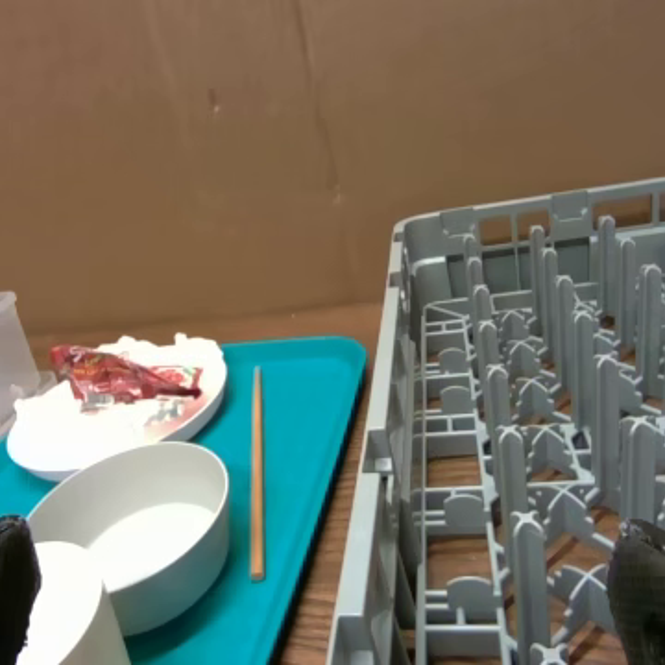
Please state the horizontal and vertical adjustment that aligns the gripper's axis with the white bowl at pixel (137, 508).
120 millimeters to the left, then 197 millimeters down
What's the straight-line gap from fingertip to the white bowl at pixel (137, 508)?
328 millimeters
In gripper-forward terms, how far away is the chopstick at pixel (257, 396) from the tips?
364 millimeters
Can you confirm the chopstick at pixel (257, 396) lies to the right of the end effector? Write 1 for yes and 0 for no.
0
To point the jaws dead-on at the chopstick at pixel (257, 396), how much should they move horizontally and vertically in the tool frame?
55 millimeters to the left, then 189 millimeters down
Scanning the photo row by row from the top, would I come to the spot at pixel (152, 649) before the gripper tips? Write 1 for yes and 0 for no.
0
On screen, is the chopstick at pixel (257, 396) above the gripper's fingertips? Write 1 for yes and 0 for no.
1
